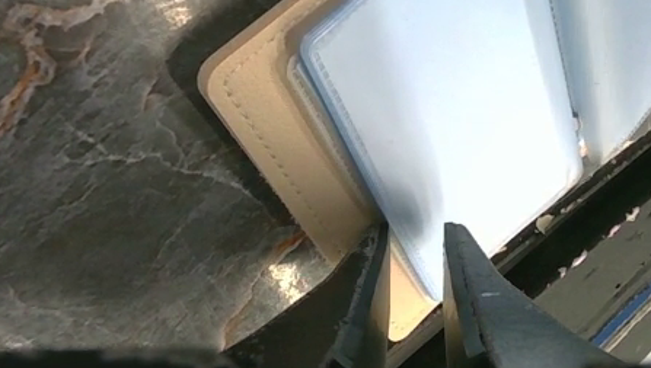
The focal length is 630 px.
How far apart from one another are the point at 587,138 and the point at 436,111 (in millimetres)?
67

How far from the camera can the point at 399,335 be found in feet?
0.569

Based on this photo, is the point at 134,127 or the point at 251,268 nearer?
the point at 134,127

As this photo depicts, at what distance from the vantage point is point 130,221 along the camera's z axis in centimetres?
11.7

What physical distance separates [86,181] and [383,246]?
54mm

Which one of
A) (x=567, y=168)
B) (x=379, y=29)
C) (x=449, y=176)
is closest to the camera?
(x=379, y=29)

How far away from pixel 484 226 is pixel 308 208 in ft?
0.189

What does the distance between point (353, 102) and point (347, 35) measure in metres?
0.014

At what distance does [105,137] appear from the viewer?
0.355 ft

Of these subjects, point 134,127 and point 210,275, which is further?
point 210,275

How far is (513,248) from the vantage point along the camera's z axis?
0.728ft

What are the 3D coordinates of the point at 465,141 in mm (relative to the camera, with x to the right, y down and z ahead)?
(33, -10, 146)

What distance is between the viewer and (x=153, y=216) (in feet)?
0.391

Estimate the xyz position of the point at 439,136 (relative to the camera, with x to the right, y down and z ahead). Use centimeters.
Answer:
(2.6, -1.1, 14.1)

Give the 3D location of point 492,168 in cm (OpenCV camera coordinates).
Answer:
(4.3, -0.4, 15.7)

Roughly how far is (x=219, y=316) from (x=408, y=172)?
5.1 cm

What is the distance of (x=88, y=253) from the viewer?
11.6 cm

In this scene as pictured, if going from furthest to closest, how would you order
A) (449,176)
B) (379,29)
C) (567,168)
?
(567,168), (449,176), (379,29)

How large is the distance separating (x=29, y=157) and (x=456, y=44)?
82 mm

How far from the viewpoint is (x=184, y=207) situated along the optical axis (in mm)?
122

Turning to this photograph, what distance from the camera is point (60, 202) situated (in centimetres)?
10.9

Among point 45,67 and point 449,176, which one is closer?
point 45,67

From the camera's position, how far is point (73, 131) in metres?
0.105
